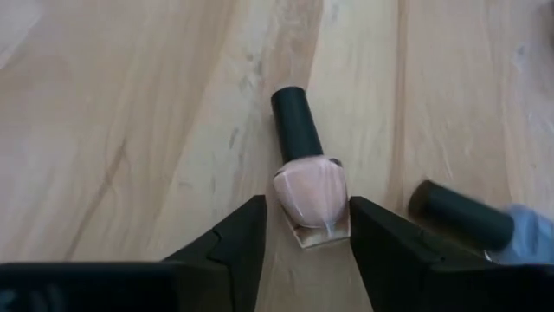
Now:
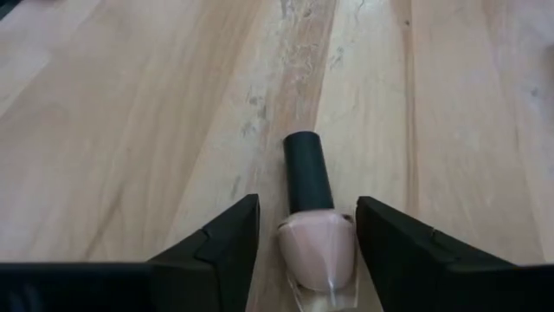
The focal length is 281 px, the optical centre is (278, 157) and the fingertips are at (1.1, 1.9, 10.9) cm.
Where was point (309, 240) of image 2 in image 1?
[303, 185]
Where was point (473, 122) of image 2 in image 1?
[459, 80]
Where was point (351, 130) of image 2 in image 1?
[343, 85]
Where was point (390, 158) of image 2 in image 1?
[379, 112]
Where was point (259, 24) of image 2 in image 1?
out of view
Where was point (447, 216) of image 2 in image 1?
[429, 165]
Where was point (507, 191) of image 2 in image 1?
[485, 143]
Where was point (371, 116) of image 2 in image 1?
[363, 72]
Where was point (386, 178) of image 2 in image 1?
[374, 130]
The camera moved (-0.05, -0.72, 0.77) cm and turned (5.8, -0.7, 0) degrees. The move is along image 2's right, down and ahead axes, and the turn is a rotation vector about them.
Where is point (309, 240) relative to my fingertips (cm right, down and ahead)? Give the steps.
Match in image 1: (303, 185)
Lens distortion: small
Corrected for the turn = (303, 185) rotated by (-5.8, 0.7, 0) degrees = (307, 214)
Parallax in y = 214 - 240 = -26 px
Pixels from centre = 214 - 157 = 57 px
Depth = (focal length * move down - pixels from centre * move ahead) / parallax = (281 * (-0.72) - 57 * 0.77) / (-26) = (-202.32 - 43.89) / (-26) = -246.21 / (-26) = 9.5 cm
Right of the camera = (x - centre x) * depth / focal length = (309 - 278) * 9.5 / 281 = 1.0 cm
Down from the camera = (y - centre y) * depth / focal length = (240 - 157) * 9.5 / 281 = 2.8 cm
Offset = (right, down, depth) - fingertips = (1.0, 2.8, 9.5) - (1.1, 1.9, 10.9) = (-0.1, 0.9, -1.4) cm
Between the fingers? yes
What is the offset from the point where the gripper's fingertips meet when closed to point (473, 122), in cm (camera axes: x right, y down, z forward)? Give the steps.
Match in image 1: (459, 80)
Lens distortion: small
Corrected for the turn = (459, 80) rotated by (-5.8, 0.7, 0) degrees = (460, 109)
Parallax in x = 460 - 473 = -13 px
Pixels from centre = 460 - 278 = 182 px
Depth = (focal length * move right - pixels from centre * move ahead) / parallax = (281 * (-0.05) - 182 * 0.77) / (-13) = (-14.05 - 140.14) / (-13) = -154.19 / (-13) = 11.9 cm
Right of the camera = (x - centre x) * depth / focal length = (473 - 278) * 11.9 / 281 = 8.3 cm
Down from the camera = (y - centre y) * depth / focal length = (122 - 157) * 11.9 / 281 = -1.5 cm
Offset = (right, down, depth) - fingertips = (8.3, -1.5, 11.9) - (1.1, 1.9, 10.9) = (7.2, -3.4, 1.0) cm
Between the fingers? no
